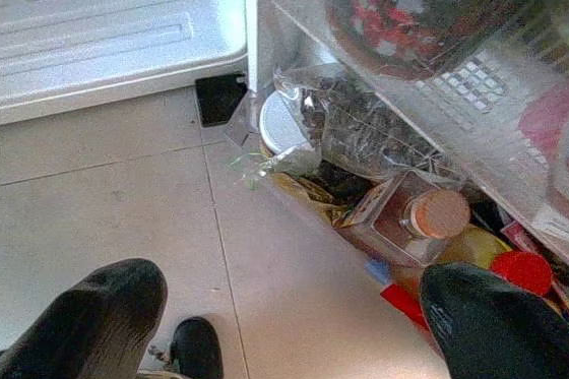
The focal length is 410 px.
Query: Give me the width of the orange lid located at (441, 210), please. In cm, please. Roughly is fine.
Result: approximately 6 cm
